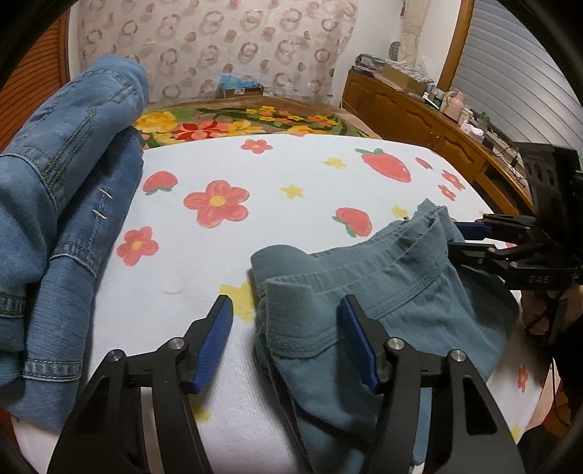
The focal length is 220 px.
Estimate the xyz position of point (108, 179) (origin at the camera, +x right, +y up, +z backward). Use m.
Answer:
(-0.130, 0.049, -0.123)

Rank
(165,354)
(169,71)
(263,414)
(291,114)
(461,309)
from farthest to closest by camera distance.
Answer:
1. (169,71)
2. (291,114)
3. (461,309)
4. (263,414)
5. (165,354)

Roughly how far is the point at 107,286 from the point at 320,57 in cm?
201.7

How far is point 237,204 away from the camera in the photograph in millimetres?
173

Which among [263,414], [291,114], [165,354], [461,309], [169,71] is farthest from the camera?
[169,71]

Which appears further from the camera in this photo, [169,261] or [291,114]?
[291,114]

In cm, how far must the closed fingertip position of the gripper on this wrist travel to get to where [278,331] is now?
3.7

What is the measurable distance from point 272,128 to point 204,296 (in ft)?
2.941

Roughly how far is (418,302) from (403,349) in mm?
66

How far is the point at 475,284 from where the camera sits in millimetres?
139

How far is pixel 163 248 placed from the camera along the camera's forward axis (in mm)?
137

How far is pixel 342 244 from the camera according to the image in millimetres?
166

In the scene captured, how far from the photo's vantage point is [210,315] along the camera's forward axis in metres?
0.095

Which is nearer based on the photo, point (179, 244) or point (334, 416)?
point (334, 416)

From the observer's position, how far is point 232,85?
52.42 inches

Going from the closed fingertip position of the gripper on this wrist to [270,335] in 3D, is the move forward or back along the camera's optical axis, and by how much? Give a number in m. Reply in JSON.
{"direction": "back", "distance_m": 0.037}

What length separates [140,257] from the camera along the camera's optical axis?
0.129 m

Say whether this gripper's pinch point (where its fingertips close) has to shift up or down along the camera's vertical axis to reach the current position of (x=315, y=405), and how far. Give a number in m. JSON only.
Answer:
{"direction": "down", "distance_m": 0.033}

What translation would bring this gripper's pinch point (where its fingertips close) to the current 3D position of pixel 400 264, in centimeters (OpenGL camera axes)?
(7.4, 2.4, -0.3)

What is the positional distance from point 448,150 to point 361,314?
1433mm

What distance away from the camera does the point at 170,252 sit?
13.7 cm

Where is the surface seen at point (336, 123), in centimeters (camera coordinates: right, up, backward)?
(25.8, 62.8, -101.1)

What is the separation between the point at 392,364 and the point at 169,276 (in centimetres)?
12.7

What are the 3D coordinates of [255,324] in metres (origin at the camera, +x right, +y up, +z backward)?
(-0.016, -0.042, -0.119)

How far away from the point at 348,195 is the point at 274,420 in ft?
0.625

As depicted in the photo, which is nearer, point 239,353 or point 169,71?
point 239,353

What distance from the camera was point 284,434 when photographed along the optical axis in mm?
84
